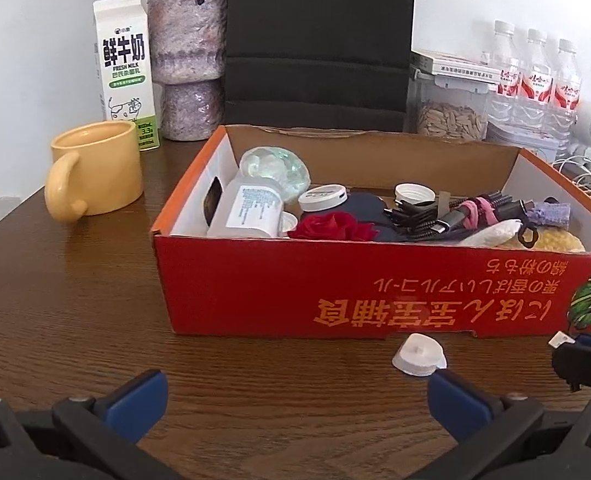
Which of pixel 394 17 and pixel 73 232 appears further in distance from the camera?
pixel 394 17

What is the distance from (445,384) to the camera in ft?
0.369

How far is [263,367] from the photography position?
222 mm

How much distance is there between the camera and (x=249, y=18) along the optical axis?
0.507m

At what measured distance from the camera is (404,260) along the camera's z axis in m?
0.207

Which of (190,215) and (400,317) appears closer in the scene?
(400,317)

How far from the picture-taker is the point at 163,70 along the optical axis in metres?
0.533

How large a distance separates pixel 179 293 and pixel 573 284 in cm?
24.3

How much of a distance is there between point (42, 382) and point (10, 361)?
3.6cm

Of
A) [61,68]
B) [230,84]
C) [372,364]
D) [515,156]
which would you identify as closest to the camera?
[372,364]

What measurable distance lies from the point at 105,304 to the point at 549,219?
321 millimetres

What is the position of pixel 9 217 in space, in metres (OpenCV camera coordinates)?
(-0.328, -0.032, 0.387)

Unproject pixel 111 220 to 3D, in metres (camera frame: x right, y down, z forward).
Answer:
(-0.182, -0.022, 0.376)

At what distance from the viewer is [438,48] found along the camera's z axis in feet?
1.930

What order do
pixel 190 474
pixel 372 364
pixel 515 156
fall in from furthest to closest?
pixel 515 156
pixel 372 364
pixel 190 474

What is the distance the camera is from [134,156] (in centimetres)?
39.7

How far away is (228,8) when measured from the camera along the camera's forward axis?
1.645 feet

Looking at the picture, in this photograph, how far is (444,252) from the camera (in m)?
0.204

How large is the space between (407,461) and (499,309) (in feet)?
0.369

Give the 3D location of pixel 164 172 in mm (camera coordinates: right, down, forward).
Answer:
(-161, -85, 485)

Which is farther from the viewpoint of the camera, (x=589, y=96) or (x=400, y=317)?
(x=589, y=96)

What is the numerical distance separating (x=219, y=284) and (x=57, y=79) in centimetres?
71.6

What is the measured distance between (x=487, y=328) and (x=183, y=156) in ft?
1.460
